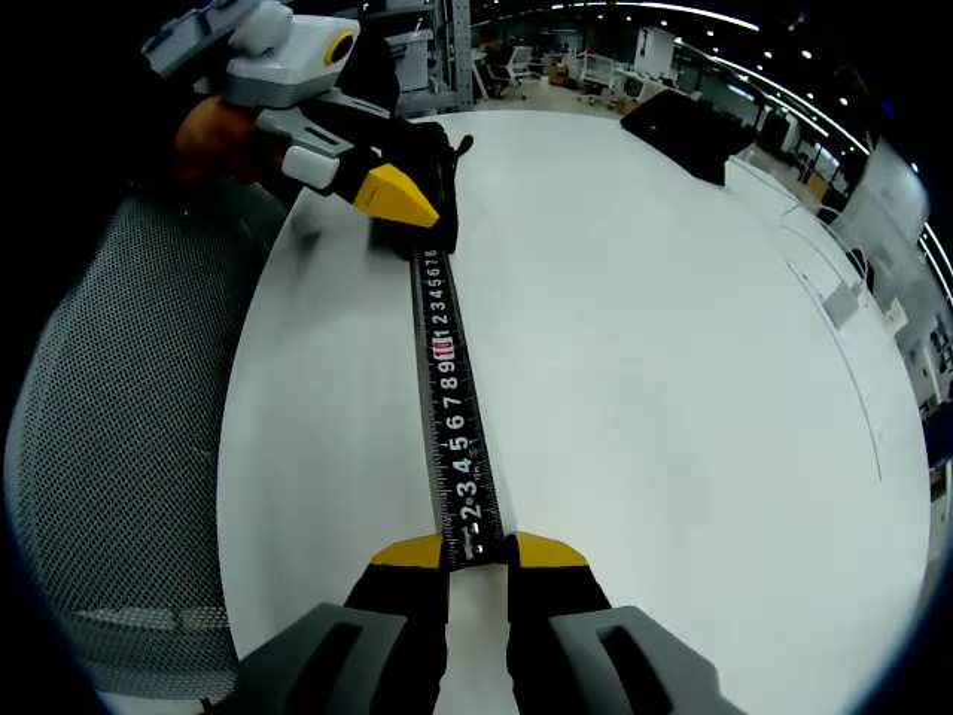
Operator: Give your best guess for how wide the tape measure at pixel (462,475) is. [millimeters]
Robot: 23 millimeters
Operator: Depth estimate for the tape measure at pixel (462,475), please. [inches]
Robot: 4.6 inches
